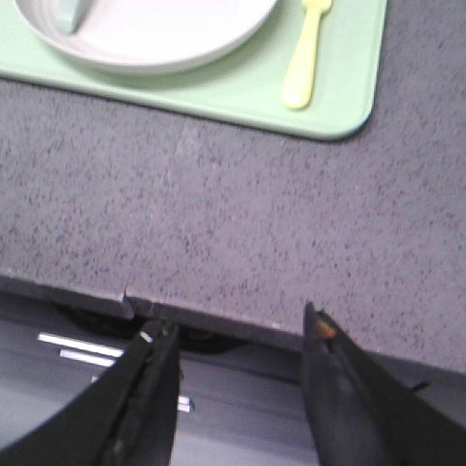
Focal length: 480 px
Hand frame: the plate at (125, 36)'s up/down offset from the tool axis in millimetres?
75 millimetres up.
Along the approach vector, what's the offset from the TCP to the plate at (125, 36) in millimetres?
332 millimetres.
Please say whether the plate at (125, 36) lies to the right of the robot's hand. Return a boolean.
False
